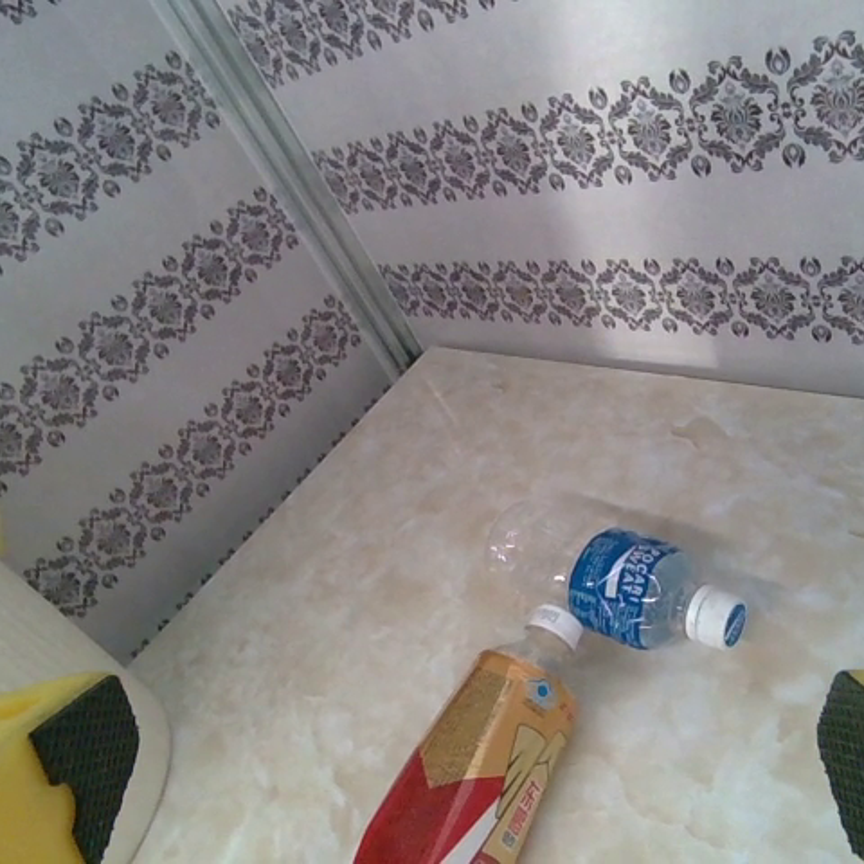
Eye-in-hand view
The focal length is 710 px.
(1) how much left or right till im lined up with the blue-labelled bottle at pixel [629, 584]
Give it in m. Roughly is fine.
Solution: Just about 0.09 metres right.
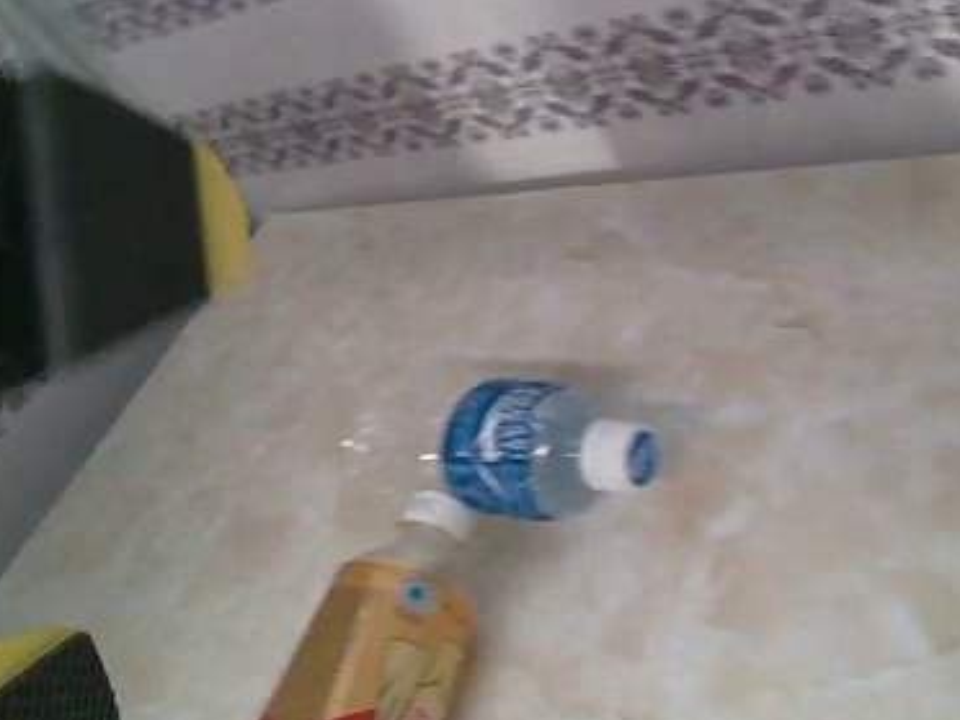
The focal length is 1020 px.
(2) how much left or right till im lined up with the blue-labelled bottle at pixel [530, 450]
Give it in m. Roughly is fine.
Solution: Just about 0.03 metres left.
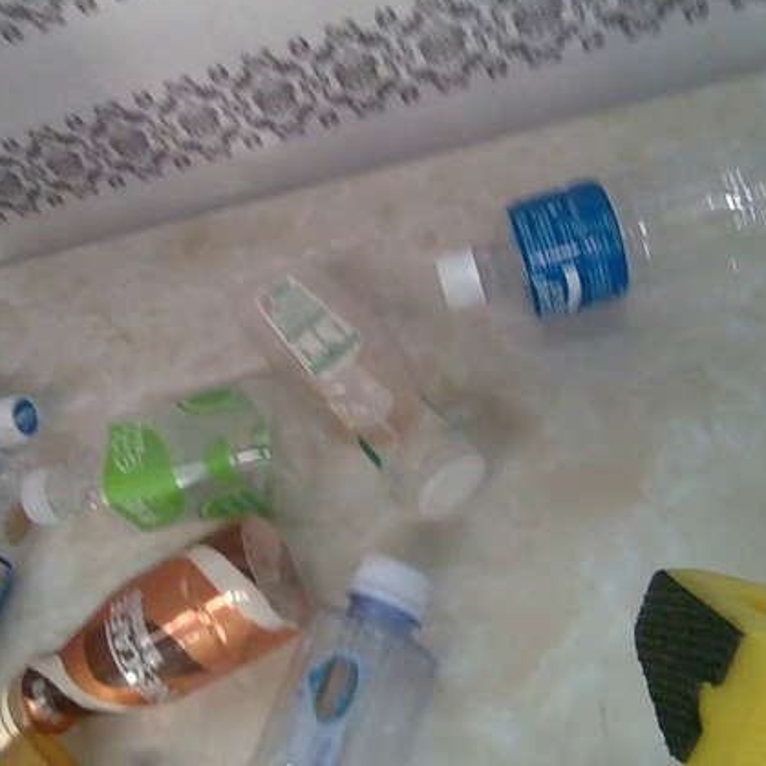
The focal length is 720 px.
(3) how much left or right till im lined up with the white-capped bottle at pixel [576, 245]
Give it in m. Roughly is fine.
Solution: Just about 0.14 metres right.
